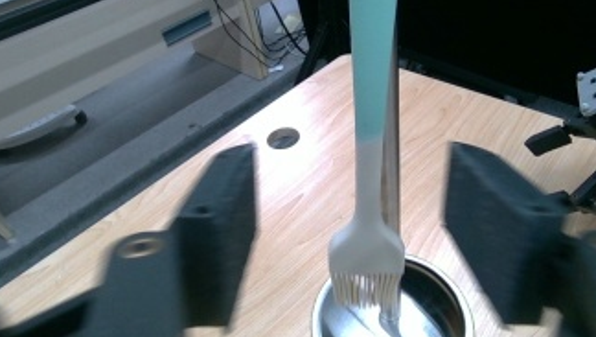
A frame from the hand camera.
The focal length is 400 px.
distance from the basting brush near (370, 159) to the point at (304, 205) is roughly 0.376 m
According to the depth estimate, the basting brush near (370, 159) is 0.125 m from the camera.
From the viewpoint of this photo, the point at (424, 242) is 0.432 m away.
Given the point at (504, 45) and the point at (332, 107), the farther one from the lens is the point at (504, 45).
